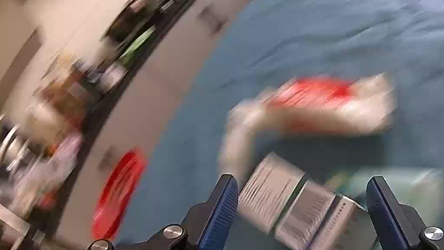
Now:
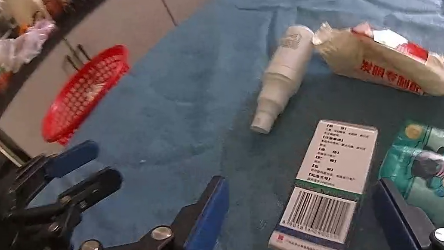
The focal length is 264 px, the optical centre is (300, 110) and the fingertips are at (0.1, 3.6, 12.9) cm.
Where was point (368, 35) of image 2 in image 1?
[282, 101]
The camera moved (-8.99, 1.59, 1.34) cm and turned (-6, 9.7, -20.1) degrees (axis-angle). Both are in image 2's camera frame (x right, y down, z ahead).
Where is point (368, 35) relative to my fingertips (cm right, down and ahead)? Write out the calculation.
Same point in image 1: (282, 101)
Lens distortion: small
Without the rotation = (282, 101) rotated by (6, -9.7, 20.1) degrees = (246, 59)
Shift in x = 246 − 368 = -122 px
Pixels from centre = 246 − 300 = -54 px
Depth = (focal length × move right − pixels from centre × move ahead) / shift = (264 × (-8.99) − (-54) × 1.34) / (-122) = (-2373.36 − (-72.36)) / (-122) = -2301 / (-122) = 18.9 cm
Right of the camera ≈ 5.1 cm
Down from the camera ≈ -5.7 cm
From the fingertips = (right, down, depth) − fingertips = (5.1, -5.7, 18.9) − (0.1, 3.6, 12.9) = (5.0, -9.3, 6.0) cm
Is that point where the fingertips would close? no
